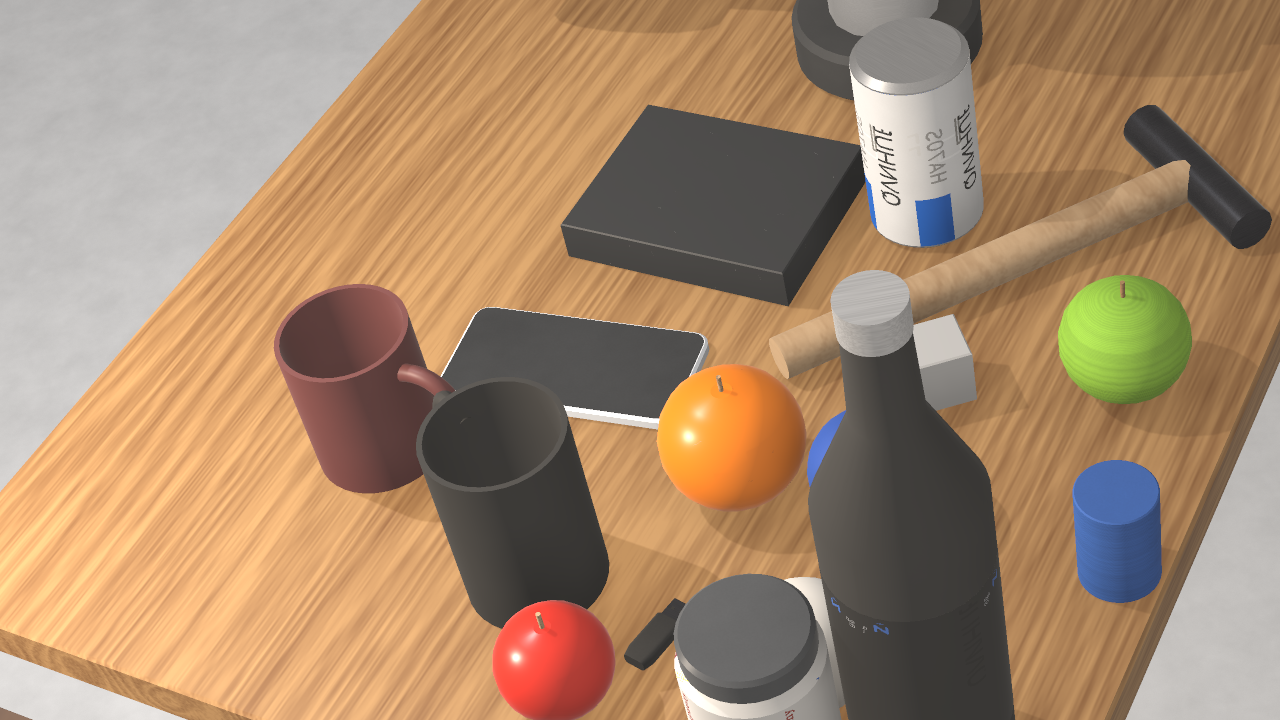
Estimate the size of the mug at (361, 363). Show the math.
Actual size ≈ 11.5 cm
Opposite edges: (330, 288), (410, 482)
Size in the image = √((410 − 330)² + (482 − 288)²) = 210 px
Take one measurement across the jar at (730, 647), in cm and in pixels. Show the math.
Actual size ≈ 6.6 cm
Opposite edges: (675, 647), (826, 647)
Size in the image = 826 − 675 = 151 px
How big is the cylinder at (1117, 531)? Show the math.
Actual size ≈ 7.1 cm
Opposite edges: (1115, 460), (1120, 602)
Size in the image = √((1120 − 1115)² + (602 − 460)²) = 142 px
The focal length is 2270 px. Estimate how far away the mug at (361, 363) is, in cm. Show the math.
Depth = focal length × actual size ÷ size in the image = 2270 × 11.5 ÷ 210 = 124.3 cm
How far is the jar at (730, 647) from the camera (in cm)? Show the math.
Depth = focal length × actual size ÷ size in the image = 2270 × 6.6 ÷ 151 = 99.2 cm
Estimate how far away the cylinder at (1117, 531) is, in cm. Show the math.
Depth = focal length × actual size ÷ size in the image = 2270 × 7.1 ÷ 142 = 113.5 cm
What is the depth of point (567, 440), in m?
1.107
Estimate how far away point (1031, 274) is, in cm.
128.1
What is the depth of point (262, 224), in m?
1.434
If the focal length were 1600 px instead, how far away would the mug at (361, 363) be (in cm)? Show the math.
Depth = focal length × actual size ÷ size in the image = 1600 × 11.5 ÷ 210 = 87.6 cm
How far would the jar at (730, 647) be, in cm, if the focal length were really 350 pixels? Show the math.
Depth = focal length × actual size ÷ size in the image = 350 × 6.6 ÷ 151 = 15.3 cm
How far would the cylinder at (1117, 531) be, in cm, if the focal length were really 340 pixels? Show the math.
Depth = focal length × actual size ÷ size in the image = 340 × 7.1 ÷ 142 = 17.0 cm
